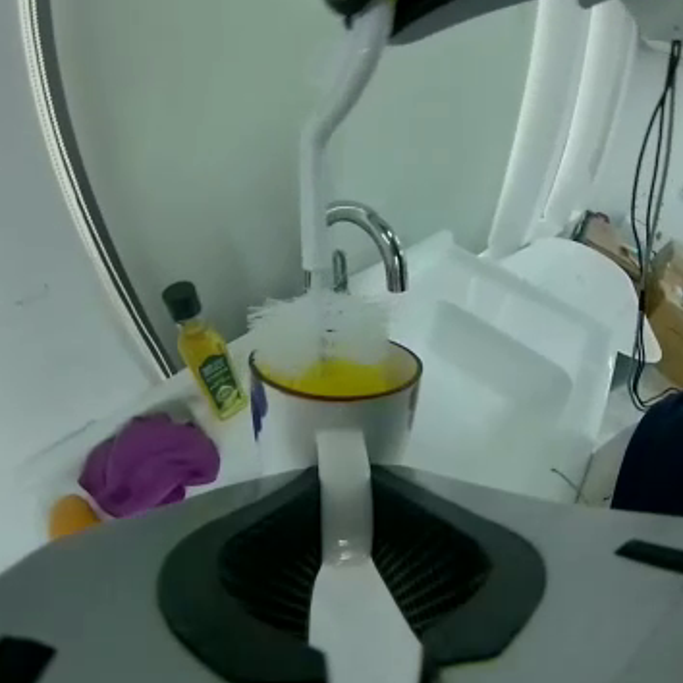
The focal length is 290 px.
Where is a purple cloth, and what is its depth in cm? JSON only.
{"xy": [145, 465], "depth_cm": 31.5}
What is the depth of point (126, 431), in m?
0.32
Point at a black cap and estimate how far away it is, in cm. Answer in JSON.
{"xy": [180, 298], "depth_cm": 26.1}
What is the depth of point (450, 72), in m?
0.64
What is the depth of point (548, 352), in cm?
52.1
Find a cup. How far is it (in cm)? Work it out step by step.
Position in the image: (286, 413)
Edges: (251, 414), (415, 401)
Span in the image = sqrt((415 - 251)**2 + (414 - 401)**2) = 165 px
True span ~ 6.8 cm
Distance from the camera = focal length * true span / span in the image = 290 * 6.8 / 165 = 12.0 cm
